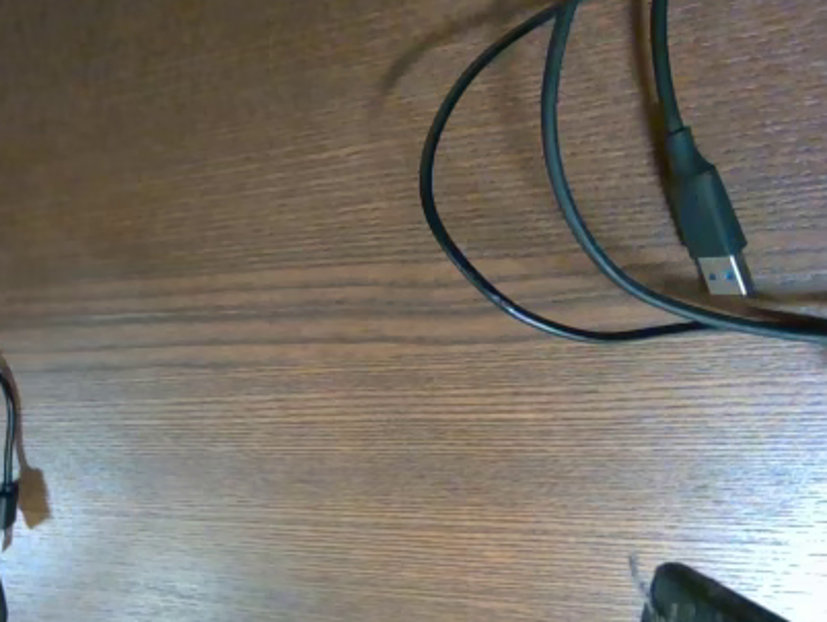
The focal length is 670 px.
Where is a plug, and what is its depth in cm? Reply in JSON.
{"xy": [698, 194], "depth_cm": 18.4}
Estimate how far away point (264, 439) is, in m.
0.266
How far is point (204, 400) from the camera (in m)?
0.270
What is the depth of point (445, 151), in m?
0.214
